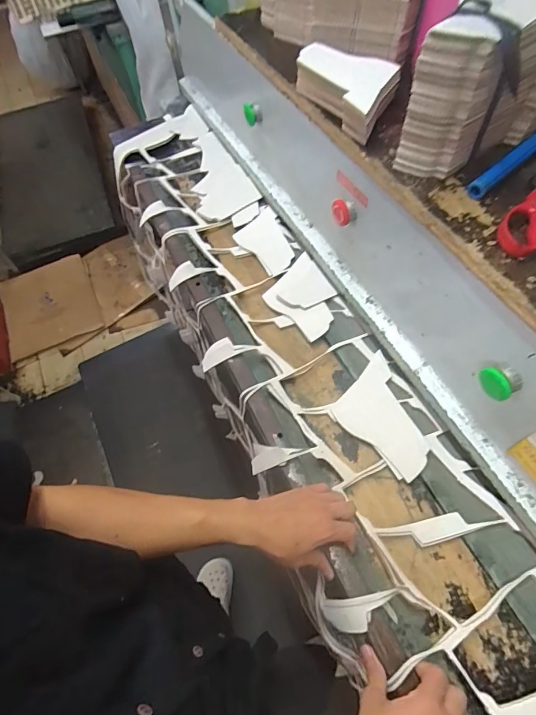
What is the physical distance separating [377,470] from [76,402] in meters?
1.660

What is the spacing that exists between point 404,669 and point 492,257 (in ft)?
1.484

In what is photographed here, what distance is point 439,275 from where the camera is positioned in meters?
0.593

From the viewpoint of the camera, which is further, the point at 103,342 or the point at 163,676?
the point at 103,342

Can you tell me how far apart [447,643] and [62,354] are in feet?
6.948

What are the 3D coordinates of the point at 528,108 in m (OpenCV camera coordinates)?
(0.313, -0.300, 0.488)

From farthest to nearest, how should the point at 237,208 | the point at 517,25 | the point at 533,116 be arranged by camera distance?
the point at 237,208 → the point at 533,116 → the point at 517,25

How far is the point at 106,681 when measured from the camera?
0.281m

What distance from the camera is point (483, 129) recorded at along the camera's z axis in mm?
467

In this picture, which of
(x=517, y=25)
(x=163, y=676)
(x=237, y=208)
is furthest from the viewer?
(x=237, y=208)

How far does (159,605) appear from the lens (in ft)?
1.330

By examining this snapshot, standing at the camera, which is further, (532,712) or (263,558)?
(263,558)

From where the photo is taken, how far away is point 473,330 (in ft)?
1.868

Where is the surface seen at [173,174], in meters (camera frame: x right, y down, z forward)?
(-0.234, -0.452, 0.987)

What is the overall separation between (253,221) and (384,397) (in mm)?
478

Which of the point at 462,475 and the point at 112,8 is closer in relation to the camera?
the point at 462,475

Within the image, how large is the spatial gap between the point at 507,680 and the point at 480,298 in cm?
45.6

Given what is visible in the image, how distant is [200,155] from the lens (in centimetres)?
105.0

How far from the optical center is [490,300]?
0.553 meters

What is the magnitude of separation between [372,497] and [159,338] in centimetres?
144.5

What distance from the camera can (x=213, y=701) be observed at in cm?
37.3

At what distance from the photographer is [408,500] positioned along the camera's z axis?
0.570 m

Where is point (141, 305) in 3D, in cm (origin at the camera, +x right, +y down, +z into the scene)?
(-69.5, -28.7, 218.9)
